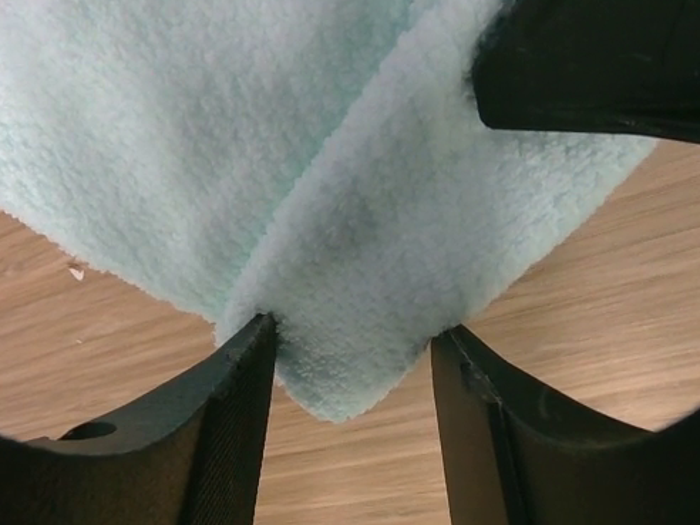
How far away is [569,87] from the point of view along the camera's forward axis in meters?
0.083

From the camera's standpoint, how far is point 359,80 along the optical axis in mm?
120

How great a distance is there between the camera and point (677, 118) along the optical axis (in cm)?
7.6

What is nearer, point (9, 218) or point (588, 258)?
point (588, 258)

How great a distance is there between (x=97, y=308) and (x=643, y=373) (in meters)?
0.159

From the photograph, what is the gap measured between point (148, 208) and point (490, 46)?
9.0 cm

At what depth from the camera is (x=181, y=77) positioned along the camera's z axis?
126mm

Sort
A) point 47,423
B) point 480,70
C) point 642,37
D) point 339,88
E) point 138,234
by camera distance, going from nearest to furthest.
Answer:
1. point 642,37
2. point 480,70
3. point 339,88
4. point 138,234
5. point 47,423

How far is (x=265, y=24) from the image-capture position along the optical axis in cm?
11.8

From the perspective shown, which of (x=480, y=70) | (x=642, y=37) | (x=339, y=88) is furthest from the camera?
(x=339, y=88)

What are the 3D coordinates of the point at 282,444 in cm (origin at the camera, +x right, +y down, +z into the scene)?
(-2.3, 6.1, 18.9)

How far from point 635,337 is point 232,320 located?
0.343 feet

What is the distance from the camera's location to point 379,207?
124 millimetres

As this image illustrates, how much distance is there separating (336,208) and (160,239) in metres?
0.050

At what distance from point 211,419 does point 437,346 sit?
65 millimetres

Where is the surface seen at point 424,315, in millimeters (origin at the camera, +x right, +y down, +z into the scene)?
(18, 13, 137)

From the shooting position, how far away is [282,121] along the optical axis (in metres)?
0.127

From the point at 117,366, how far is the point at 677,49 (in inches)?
6.96

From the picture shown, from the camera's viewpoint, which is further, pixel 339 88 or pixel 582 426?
pixel 339 88

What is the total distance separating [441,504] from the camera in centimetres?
18.8

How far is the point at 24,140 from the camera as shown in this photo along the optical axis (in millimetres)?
136

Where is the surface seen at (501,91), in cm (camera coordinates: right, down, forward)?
(2.5, -2.8, 9.1)

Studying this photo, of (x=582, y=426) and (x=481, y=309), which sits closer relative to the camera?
(x=582, y=426)
